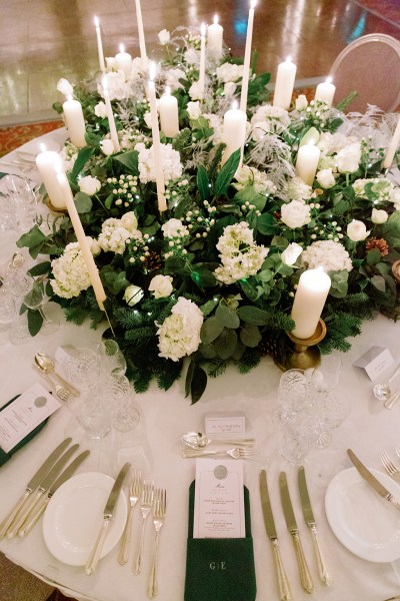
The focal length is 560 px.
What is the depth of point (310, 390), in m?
1.00
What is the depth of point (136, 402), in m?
1.08
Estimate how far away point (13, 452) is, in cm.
100.1
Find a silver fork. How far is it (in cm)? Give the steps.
Location: (157, 527)
Endpoints: (151, 596), (161, 489)
Span in pixels = √((161 − 151)² + (596 − 489)²) = 107 px
Real span ≈ 18.2 cm
Depth = focal length × real span ÷ span in pixels = 560 × 18.2 ÷ 107 = 95.3 cm
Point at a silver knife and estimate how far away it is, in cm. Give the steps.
Location: (273, 538)
Endpoints: (261, 470), (286, 600)
Span in pixels = √((286 − 261)² + (600 − 470)²) = 132 px
Real span ≈ 21.6 cm
Depth = focal length × real span ÷ span in pixels = 560 × 21.6 ÷ 132 = 91.6 cm
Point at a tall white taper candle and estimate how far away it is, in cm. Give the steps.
Location: (82, 239)
Endpoints: (60, 173), (103, 310)
Span in pixels = √((103 − 60)² + (310 − 173)²) = 144 px
Real span ≈ 25.9 cm
Depth = focal length × real span ÷ span in pixels = 560 × 25.9 ÷ 144 = 100.7 cm
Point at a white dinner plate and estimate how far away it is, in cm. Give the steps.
Location: (81, 518)
Endpoints: (58, 559), (106, 474)
Span in pixels = √((106 − 58)² + (559 − 474)²) = 98 px
Real span ≈ 16.2 cm
Depth = focal length × real span ÷ span in pixels = 560 × 16.2 ÷ 98 = 92.6 cm
